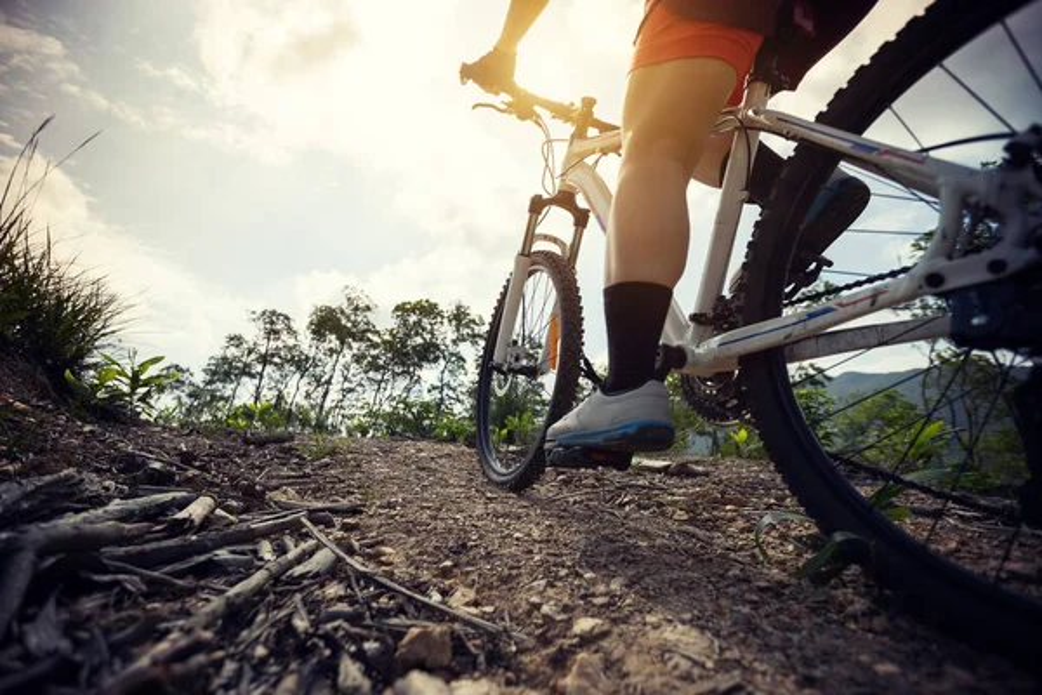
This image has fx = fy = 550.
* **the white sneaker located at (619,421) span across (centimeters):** 8.8
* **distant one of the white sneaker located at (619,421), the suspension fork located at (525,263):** suspension fork
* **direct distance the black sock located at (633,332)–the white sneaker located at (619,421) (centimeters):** 14.1
